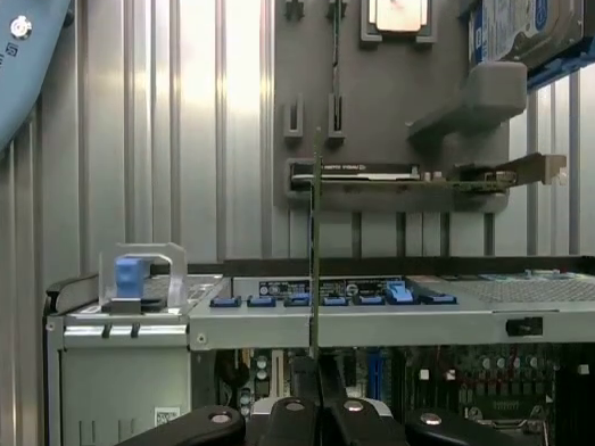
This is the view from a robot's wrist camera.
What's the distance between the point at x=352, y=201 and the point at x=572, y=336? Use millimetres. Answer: 201 mm
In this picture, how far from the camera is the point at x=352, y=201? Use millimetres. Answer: 390 mm
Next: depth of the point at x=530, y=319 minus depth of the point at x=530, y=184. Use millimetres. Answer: -173 mm
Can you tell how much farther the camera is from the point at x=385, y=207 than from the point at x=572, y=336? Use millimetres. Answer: 163 mm
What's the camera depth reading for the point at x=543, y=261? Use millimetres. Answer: 385 mm
